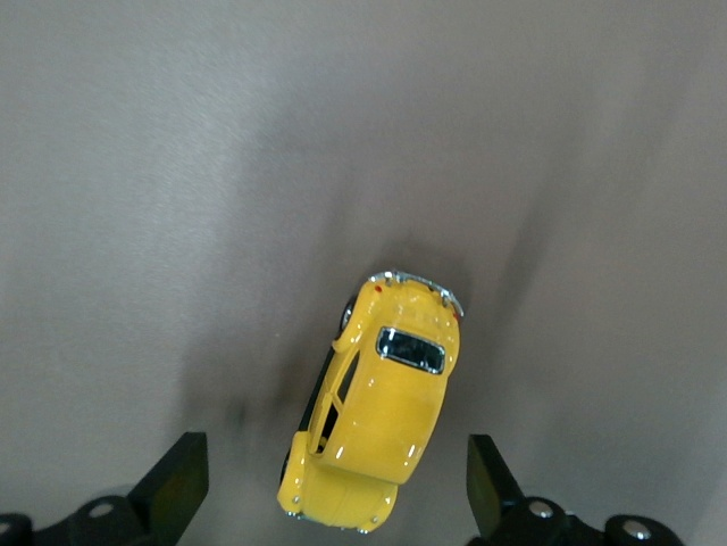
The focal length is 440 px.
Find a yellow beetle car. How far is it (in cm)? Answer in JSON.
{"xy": [372, 412], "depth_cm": 15.2}
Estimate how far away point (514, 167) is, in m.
0.177
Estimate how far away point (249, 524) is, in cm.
18.9
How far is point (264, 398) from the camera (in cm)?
18.0
